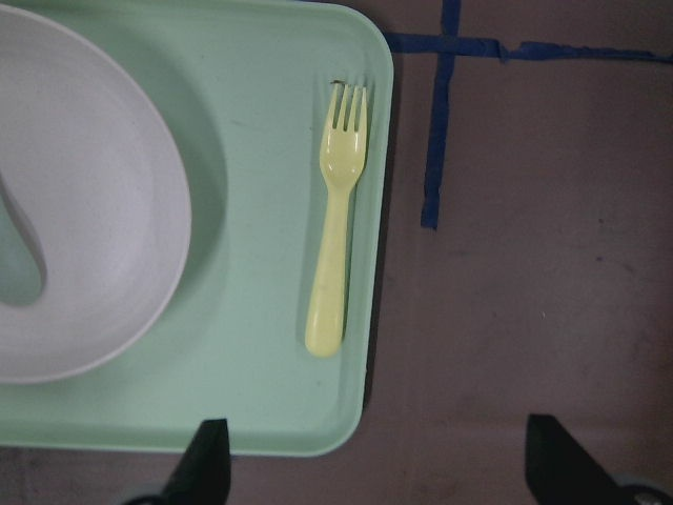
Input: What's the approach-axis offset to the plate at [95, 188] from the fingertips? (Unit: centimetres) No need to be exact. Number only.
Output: 12
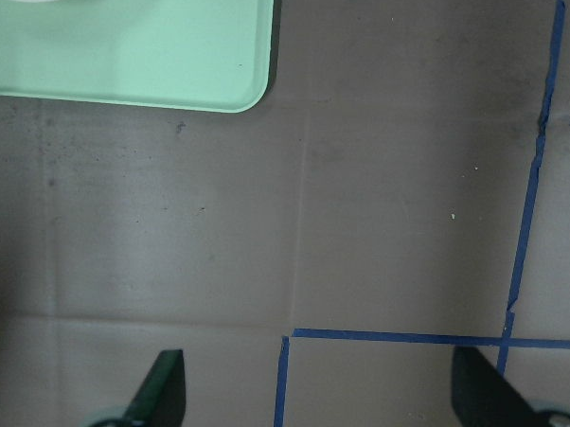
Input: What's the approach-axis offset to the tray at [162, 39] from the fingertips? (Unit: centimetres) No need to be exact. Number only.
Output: 26
